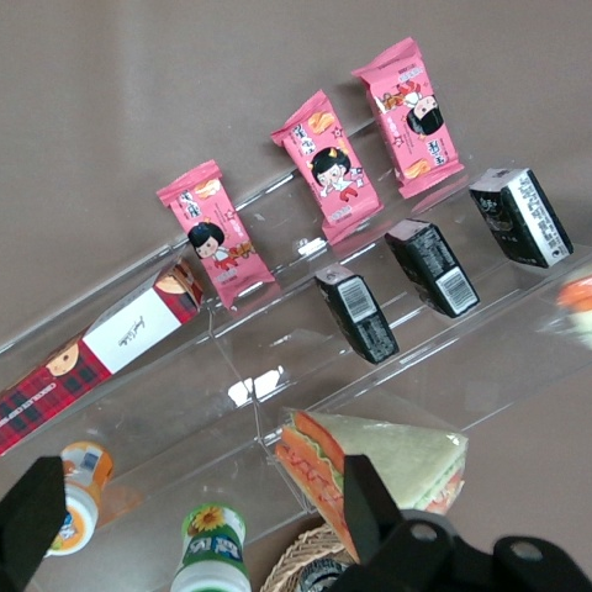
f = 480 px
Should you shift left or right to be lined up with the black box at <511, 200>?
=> right
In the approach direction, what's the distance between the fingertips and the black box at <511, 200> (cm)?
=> about 20.0 centimeters
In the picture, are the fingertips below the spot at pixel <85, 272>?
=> yes
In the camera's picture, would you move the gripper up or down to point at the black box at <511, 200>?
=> up
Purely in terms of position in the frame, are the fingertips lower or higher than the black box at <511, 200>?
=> lower
